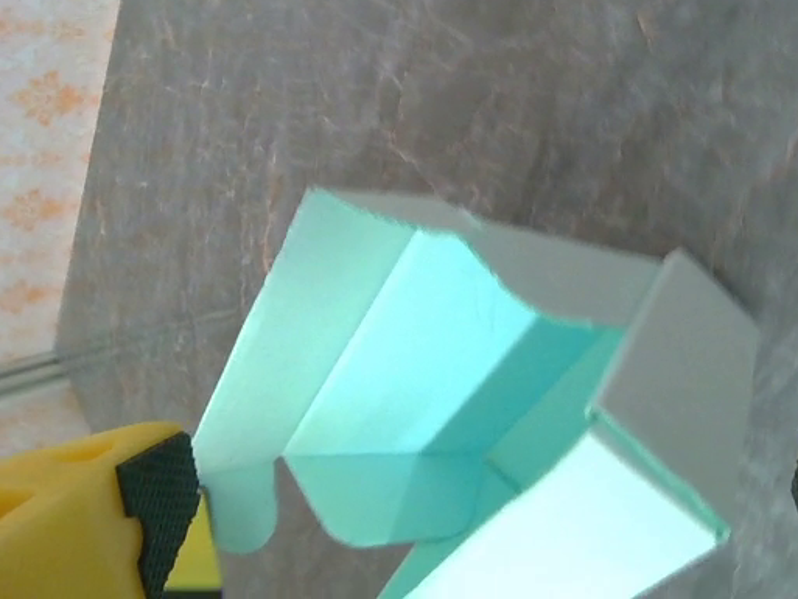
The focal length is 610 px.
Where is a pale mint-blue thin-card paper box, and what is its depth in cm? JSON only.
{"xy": [511, 400], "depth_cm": 27.2}
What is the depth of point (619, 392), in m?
0.146
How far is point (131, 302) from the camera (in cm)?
57.3
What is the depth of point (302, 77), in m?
0.363
